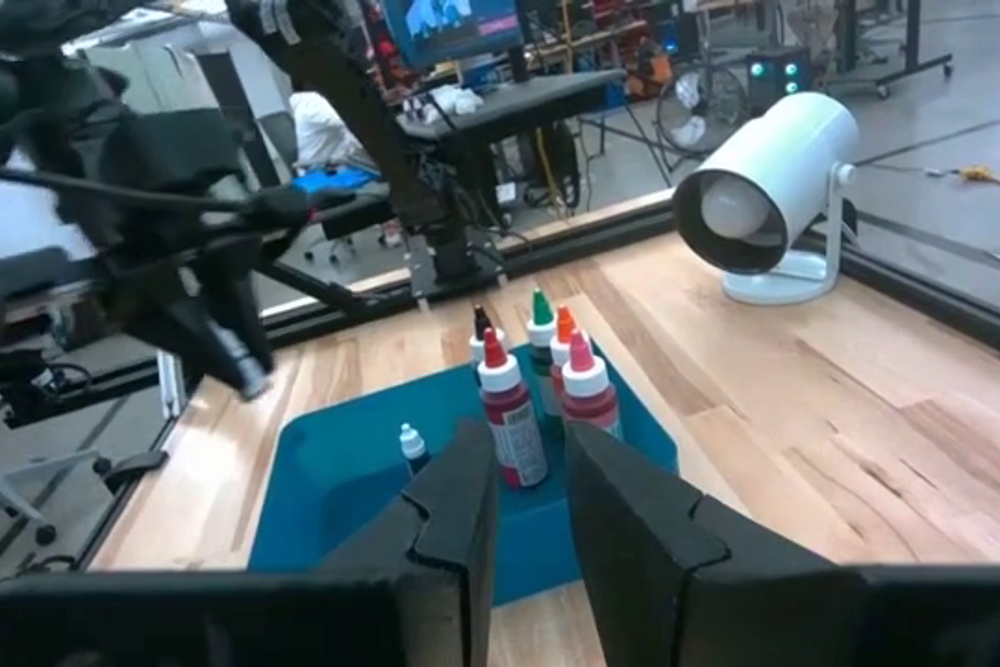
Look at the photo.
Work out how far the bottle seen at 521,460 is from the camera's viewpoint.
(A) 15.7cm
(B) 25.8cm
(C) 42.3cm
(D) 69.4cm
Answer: C
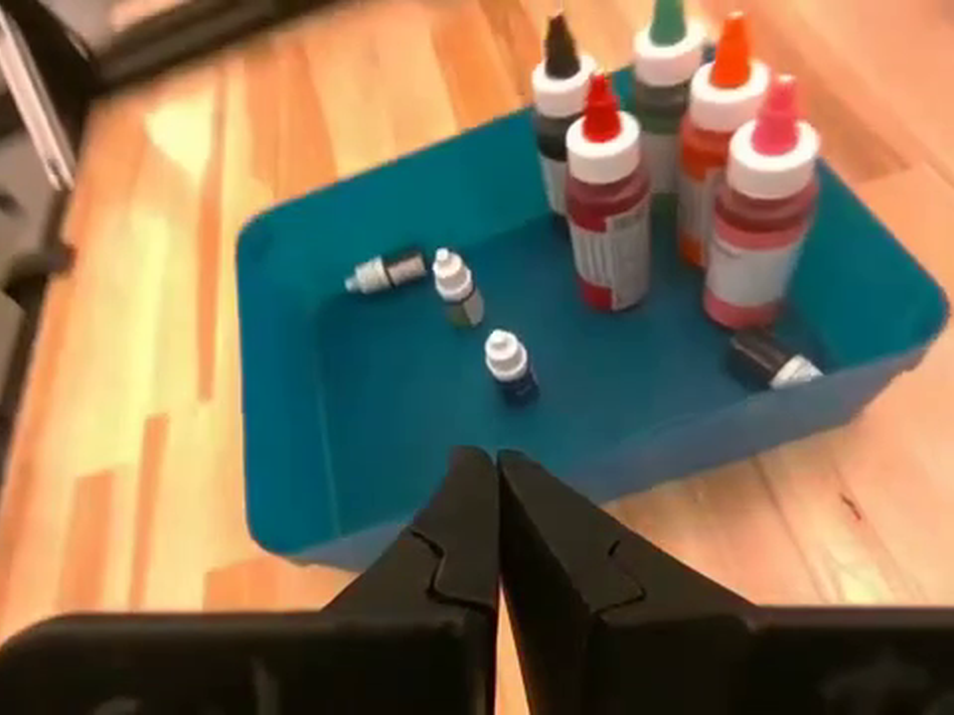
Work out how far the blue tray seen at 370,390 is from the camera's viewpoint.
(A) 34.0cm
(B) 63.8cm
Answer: A
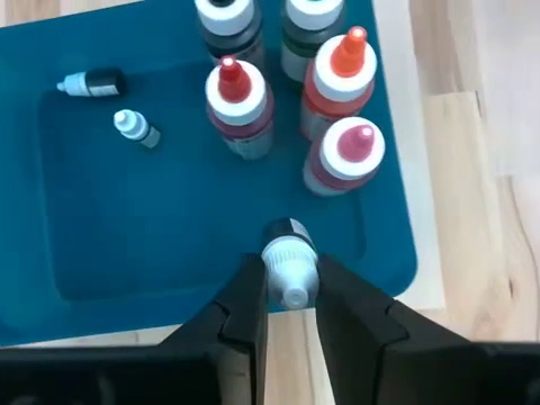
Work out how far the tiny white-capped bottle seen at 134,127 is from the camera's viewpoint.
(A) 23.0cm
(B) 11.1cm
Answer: A
